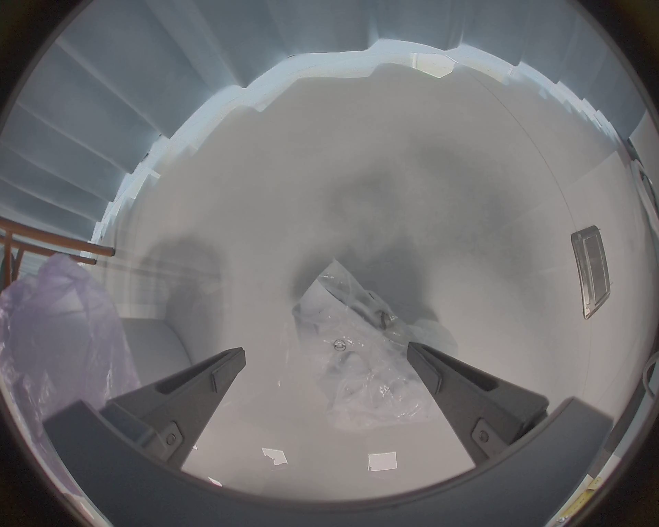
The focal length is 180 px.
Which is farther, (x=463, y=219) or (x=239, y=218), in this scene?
(x=239, y=218)

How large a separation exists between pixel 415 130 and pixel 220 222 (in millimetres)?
283

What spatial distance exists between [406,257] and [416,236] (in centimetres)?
2.3

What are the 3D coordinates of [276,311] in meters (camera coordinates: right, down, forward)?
(-0.053, 0.048, 0.175)

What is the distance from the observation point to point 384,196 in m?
0.17

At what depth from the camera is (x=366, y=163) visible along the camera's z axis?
0.605 ft

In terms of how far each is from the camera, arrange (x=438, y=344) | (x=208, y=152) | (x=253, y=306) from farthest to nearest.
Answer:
(x=208, y=152) → (x=253, y=306) → (x=438, y=344)

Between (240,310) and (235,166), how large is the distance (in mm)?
206

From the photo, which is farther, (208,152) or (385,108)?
(208,152)

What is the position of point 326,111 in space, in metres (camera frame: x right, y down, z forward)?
(-0.003, -0.227, 0.215)

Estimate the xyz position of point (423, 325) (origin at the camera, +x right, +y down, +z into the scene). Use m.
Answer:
(0.084, 0.054, 0.142)

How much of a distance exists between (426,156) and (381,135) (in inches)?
2.45

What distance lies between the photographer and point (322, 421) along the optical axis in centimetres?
14.3

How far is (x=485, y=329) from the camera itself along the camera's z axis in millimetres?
129

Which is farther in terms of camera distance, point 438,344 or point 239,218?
point 239,218

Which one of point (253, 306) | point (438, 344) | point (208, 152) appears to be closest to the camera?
point (438, 344)

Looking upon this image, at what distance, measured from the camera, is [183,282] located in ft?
0.69

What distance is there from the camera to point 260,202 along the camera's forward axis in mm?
204

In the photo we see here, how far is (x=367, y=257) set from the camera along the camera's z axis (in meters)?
0.17

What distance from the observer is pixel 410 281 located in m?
0.15

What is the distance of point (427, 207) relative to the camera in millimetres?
161

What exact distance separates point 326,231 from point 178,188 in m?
0.30

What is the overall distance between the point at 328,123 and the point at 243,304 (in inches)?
10.28
